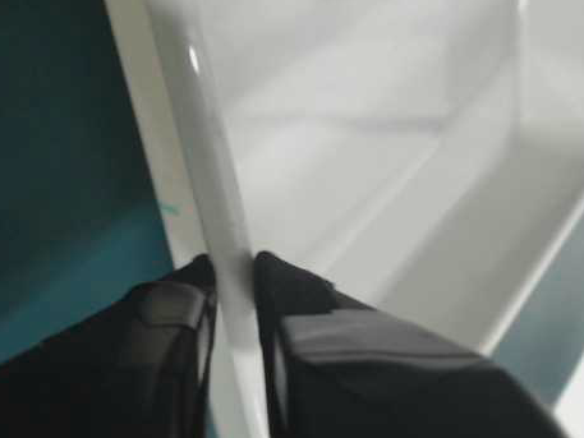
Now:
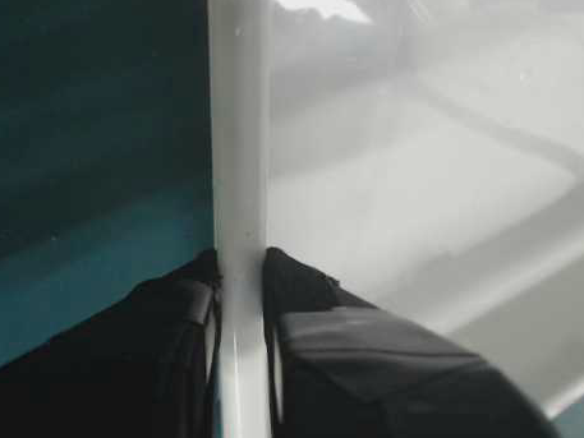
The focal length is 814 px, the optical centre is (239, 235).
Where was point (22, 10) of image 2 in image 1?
out of view
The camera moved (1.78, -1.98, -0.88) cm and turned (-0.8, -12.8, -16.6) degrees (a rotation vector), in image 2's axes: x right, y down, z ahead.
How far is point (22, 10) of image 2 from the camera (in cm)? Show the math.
Match in image 1: out of view, so can't triangulate
Depth ~ 13.3 cm
